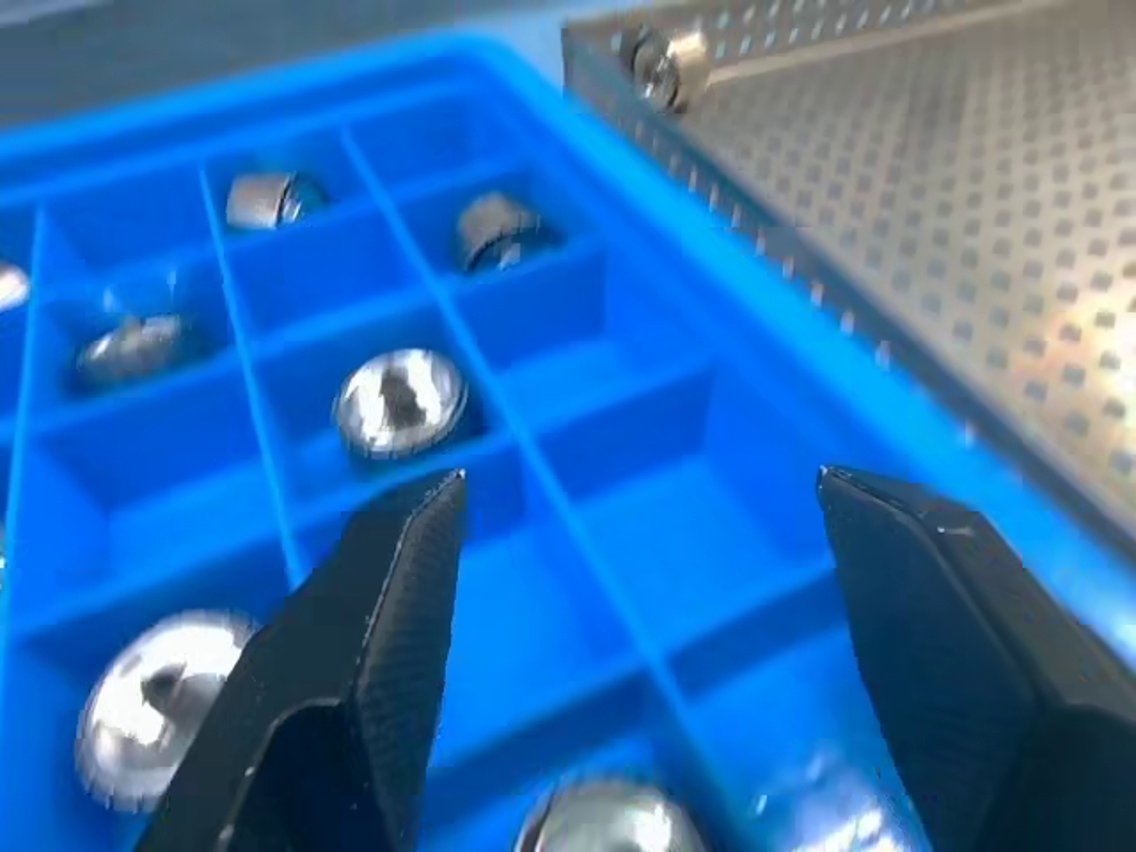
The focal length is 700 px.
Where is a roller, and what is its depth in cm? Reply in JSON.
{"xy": [604, 820], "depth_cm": 10.7}
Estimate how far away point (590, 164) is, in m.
0.197
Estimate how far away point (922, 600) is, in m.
0.074
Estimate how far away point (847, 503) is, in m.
0.097
